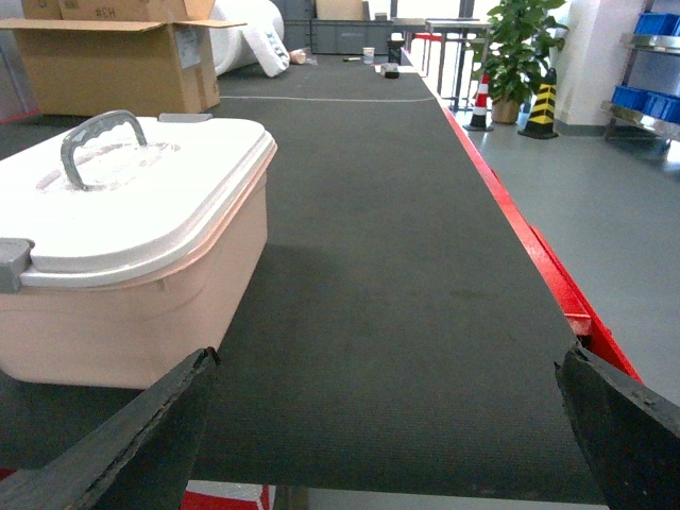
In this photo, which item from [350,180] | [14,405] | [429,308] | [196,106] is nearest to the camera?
[14,405]

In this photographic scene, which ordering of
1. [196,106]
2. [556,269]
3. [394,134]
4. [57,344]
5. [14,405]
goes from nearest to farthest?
[57,344] < [14,405] < [556,269] < [394,134] < [196,106]

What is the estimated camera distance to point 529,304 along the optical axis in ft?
1.581

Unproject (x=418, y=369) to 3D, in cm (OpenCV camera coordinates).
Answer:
(6.6, 9.8, 39.7)

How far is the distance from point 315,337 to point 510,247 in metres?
0.330

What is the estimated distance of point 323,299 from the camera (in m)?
0.489

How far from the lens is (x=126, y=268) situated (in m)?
0.258

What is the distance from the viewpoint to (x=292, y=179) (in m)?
0.829

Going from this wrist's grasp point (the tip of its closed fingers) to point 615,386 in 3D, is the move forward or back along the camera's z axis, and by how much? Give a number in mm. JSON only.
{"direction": "back", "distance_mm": 21}

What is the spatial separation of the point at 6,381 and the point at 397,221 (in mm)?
514

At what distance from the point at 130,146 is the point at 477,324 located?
1.329 ft

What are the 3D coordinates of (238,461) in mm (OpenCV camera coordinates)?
(-88, 159, 340)

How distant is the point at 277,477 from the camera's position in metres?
0.340

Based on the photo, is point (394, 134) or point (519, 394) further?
point (394, 134)

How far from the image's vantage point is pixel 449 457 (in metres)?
0.341

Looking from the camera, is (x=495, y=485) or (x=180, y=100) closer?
(x=495, y=485)

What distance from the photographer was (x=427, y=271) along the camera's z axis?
0.543m

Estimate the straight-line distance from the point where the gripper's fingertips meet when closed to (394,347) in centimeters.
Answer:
32.6

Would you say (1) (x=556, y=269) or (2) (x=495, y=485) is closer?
(2) (x=495, y=485)

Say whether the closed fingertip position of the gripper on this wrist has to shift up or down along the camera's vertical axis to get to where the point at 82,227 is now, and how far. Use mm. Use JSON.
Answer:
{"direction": "up", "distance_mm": 47}

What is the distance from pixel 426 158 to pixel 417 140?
0.439ft

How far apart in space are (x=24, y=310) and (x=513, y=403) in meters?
0.388

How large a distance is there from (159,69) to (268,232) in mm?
806

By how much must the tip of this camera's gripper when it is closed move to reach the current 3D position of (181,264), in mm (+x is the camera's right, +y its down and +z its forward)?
(-119, -23, 178)

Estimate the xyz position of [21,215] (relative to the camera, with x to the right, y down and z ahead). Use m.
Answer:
(-0.232, -0.035, 0.299)

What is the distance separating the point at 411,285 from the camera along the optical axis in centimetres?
51.5

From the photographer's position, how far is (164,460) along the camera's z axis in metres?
0.080
